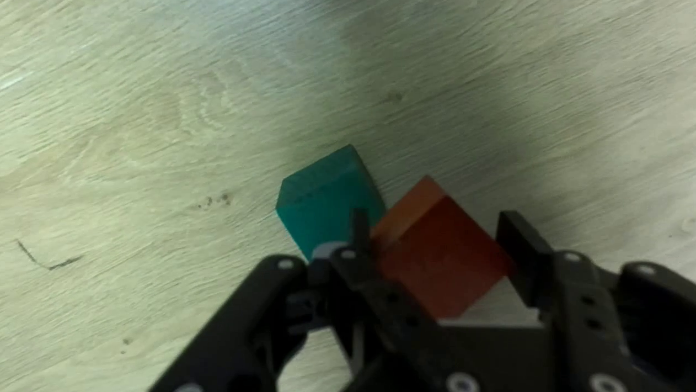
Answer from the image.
Depth-wise, the spot at 175,115 exceeds the orange block seen at 445,255 by 9.5 centimeters.
The camera sees the spot at 507,26 at a depth of 24.0 centimeters.
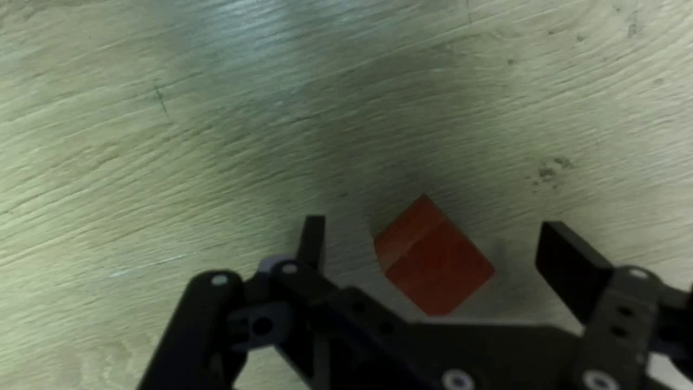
Depth-wise, the spot at 117,109 exceeds the spot at 189,364 by 11.5 centimeters.
The camera sees the orange block seen at 439,265 at a depth of 18.0 centimeters.
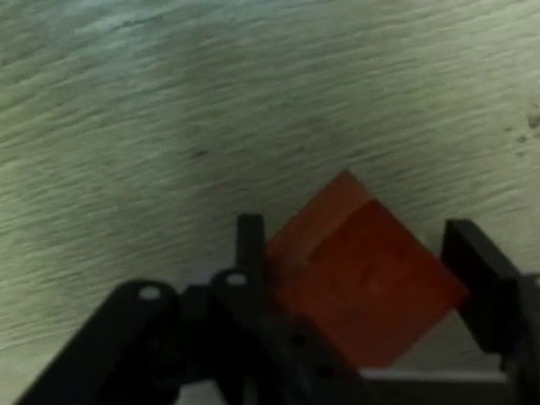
Depth-wise, the spot at 20,322 exceeds the orange block seen at 372,274 by 3.8 centimeters.
The camera sees the spot at 528,282 at a depth of 12.7 centimeters.
